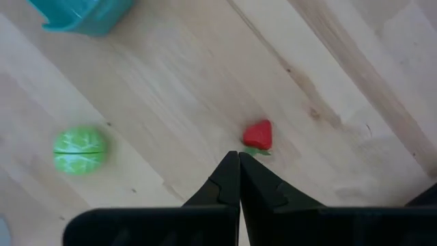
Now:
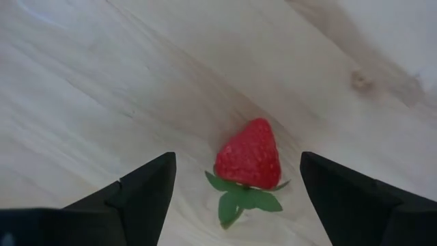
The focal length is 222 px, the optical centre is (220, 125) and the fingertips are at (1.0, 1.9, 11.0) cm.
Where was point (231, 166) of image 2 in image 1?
[252, 138]
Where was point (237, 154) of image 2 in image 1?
[254, 133]
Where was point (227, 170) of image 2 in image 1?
[250, 140]
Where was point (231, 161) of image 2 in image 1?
[251, 136]
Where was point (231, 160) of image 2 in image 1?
[251, 136]
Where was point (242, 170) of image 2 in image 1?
[256, 138]
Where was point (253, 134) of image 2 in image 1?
[263, 126]
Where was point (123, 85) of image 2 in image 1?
[210, 93]
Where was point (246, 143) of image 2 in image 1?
[259, 127]
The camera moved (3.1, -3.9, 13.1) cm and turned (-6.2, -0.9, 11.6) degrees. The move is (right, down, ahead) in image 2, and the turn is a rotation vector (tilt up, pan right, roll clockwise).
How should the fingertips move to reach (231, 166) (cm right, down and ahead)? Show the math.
Match in image 1: (252, 138)
Lens distortion: small
Corrected for the turn = (252, 138) rotated by (6.2, 0.9, -11.6) degrees = (255, 107)
Disparity in y = 107 - 166 = -59 px
Pixels from centre = 107 - 125 = -18 px
Depth = (focal length * move down - pixels from centre * move ahead) / disparity = (222 * (-3.9) - (-18) * 13.1) / (-59) = (-865.8 - (-235.8)) / (-59) = -630 / (-59) = 10.7 cm
Right of the camera = (x - centre x) * depth / focal length = (231 - 220) * 10.7 / 222 = 0.5 cm
Down from the camera = (y - centre y) * depth / focal length = (166 - 125) * 10.7 / 222 = 2.0 cm
From the fingertips = (right, down, depth) - fingertips = (0.5, 2.0, 10.7) - (1.0, 1.9, 11.0) = (-0.5, 0.1, -0.3) cm
Between the fingers? yes
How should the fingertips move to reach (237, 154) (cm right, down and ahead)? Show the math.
Match in image 1: (254, 133)
Lens distortion: small
Corrected for the turn = (254, 133) rotated by (6.2, 0.9, -11.6) degrees = (256, 102)
Disparity in y = 102 - 154 = -52 px
Pixels from centre = 102 - 125 = -23 px
Depth = (focal length * move down - pixels from centre * move ahead) / disparity = (222 * (-3.9) - (-23) * 13.1) / (-52) = (-865.8 - (-301.3)) / (-52) = -564.5 / (-52) = 10.9 cm
Right of the camera = (x - centre x) * depth / focal length = (237 - 220) * 10.9 / 222 = 0.8 cm
Down from the camera = (y - centre y) * depth / focal length = (154 - 125) * 10.9 / 222 = 1.4 cm
From the fingertips = (right, down, depth) - fingertips = (0.8, 1.4, 10.9) - (1.0, 1.9, 11.0) = (-0.2, -0.5, -0.1) cm
Between the fingers? yes
